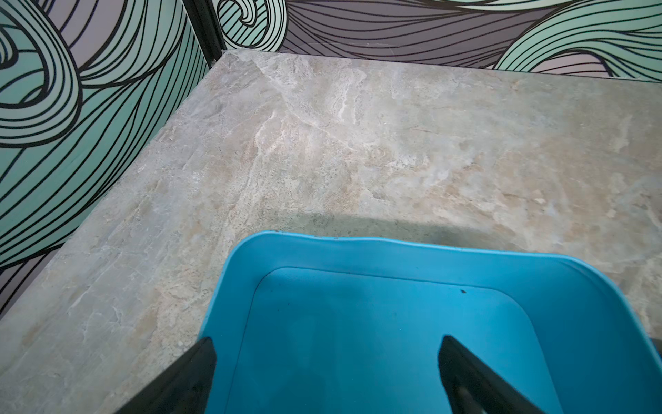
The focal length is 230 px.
Prompt: How far apart sideways are the gripper tips and the blue tray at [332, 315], and in what direction?
Response: Looks like 0.5 cm to the right.

Prompt: In the approach direction, what's the distance between the fingertips and the blue tray?
Response: Approx. 4.7 cm.

